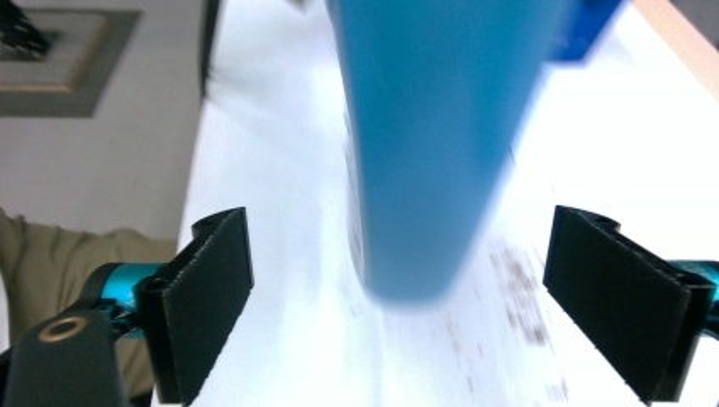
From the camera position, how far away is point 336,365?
0.224 m

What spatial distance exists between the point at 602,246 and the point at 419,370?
180 mm

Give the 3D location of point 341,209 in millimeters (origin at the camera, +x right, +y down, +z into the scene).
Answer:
(-13, 5, 284)

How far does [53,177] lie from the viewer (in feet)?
3.421

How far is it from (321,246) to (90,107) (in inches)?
50.72

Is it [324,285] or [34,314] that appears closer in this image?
[324,285]

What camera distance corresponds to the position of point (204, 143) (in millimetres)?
314

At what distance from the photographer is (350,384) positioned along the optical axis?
8.64 inches

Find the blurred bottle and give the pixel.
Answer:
(433, 144)

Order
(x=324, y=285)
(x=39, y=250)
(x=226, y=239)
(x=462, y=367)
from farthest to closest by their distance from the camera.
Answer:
(x=39, y=250) > (x=324, y=285) > (x=462, y=367) > (x=226, y=239)

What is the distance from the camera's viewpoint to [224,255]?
8.1 cm

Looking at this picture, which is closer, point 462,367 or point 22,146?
point 462,367

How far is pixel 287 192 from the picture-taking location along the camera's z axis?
0.291 m

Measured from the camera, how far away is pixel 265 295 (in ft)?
0.806

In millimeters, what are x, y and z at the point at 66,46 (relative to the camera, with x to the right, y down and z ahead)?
(-1026, -550, 1286)

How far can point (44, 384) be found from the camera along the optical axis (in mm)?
45

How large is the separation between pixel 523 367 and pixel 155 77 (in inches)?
56.16

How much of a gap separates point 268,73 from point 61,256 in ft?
0.895
